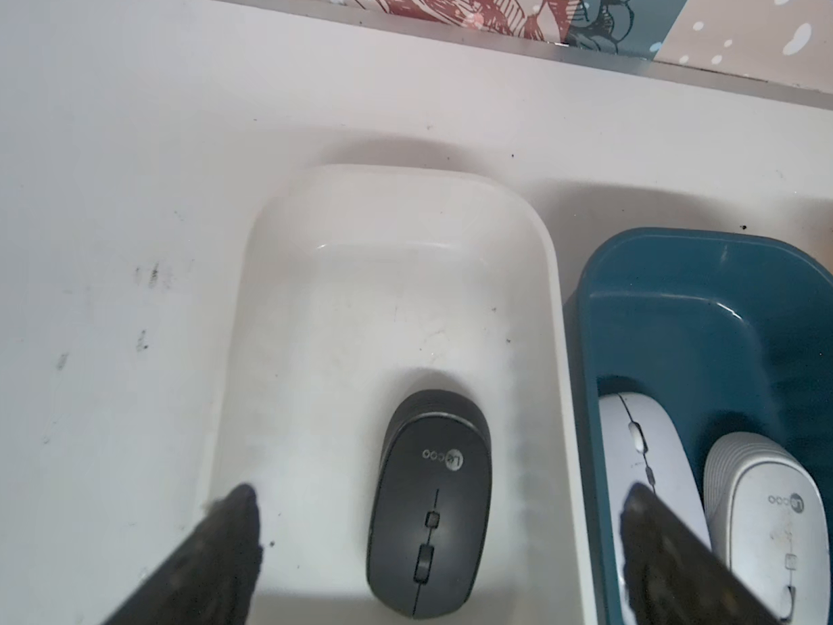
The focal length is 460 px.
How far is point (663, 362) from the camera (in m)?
0.293
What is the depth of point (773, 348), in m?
0.291
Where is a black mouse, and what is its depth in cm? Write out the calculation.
Pixel: (429, 522)
Edges: (375, 495), (487, 513)
Span in the image = √((487 - 375)² + (513 - 495)²) = 113 px
True span ≈ 5.6 cm
Depth = focal length · true span / span in the image = 460 · 5.6 / 113 = 22.8 cm
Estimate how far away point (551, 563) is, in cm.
20.9
